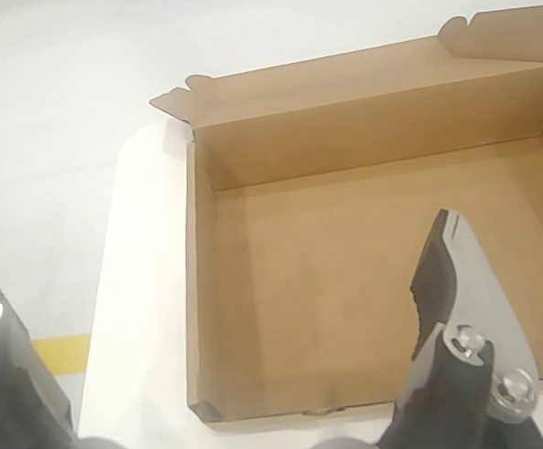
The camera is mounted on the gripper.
Question: The spot at (83, 285) is how far from the camera? Roughly is fine.
Answer: 1276 mm

Question: How far is the spot at (184, 439) from me, looking through this camera? Roughly is fine.
Answer: 295 mm

Question: Can you tell me whether the spot at (339, 398) or the spot at (326, 235) is closer to the camera?
Answer: the spot at (339, 398)

Question: Find the depth of the spot at (290, 159). Roughly is fine.
Answer: 399 mm

Question: Is the spot at (329, 90) nearer the camera than the spot at (101, 45), or is it the reverse?
Answer: the spot at (329, 90)

Question: Determine the distance from the spot at (290, 159) to the spot at (329, 90). Roughly is fine.
Answer: 78 mm

